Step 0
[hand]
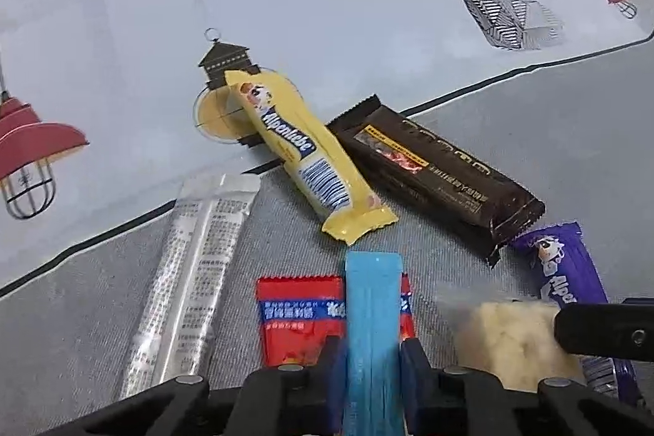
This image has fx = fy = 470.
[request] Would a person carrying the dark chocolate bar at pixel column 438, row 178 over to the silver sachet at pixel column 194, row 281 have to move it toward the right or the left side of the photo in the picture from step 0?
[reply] left
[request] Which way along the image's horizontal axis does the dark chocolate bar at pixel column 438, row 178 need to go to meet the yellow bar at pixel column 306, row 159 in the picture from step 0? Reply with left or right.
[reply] left
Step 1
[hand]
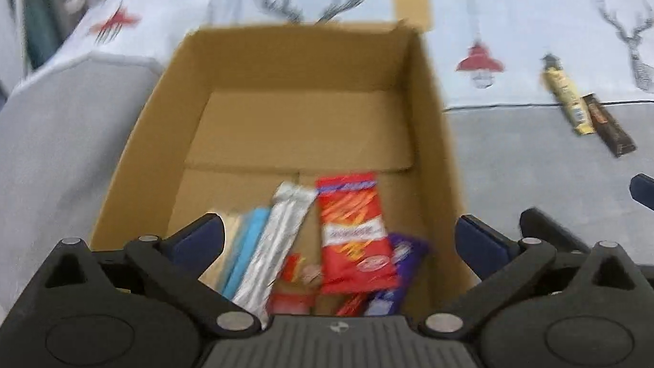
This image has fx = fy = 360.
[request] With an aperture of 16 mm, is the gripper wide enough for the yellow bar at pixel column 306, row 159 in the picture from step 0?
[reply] No
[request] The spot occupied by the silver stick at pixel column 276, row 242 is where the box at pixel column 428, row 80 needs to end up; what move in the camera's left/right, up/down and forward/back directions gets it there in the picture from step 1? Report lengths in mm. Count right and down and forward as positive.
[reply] [-144, 150, -40]
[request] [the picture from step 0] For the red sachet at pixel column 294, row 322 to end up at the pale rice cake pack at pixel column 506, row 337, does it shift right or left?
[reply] right
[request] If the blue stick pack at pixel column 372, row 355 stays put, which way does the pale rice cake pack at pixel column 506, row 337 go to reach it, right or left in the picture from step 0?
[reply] left
